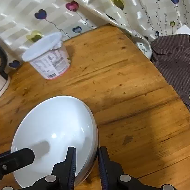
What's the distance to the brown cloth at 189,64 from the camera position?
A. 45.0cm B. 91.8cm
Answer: A
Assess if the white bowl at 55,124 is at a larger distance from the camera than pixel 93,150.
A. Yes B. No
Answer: A
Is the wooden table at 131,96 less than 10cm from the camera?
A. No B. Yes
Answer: A
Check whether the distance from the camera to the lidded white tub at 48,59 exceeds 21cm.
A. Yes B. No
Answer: A
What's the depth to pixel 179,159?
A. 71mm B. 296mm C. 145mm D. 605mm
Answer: C
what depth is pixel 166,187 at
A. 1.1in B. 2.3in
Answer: B
